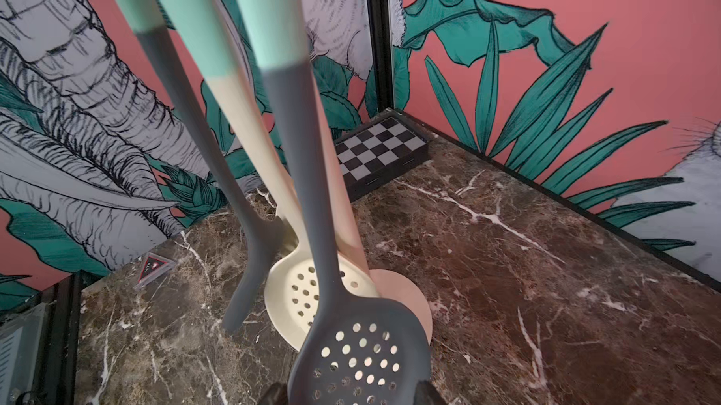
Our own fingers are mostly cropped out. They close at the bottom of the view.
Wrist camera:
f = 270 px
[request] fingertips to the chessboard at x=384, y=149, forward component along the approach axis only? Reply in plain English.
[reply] The approach-axis offset between the TCP and the chessboard at x=384, y=149 is 0.430 metres.
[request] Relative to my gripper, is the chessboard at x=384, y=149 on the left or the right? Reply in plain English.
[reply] To bring the tool in line with the chessboard at x=384, y=149, nudge it right.
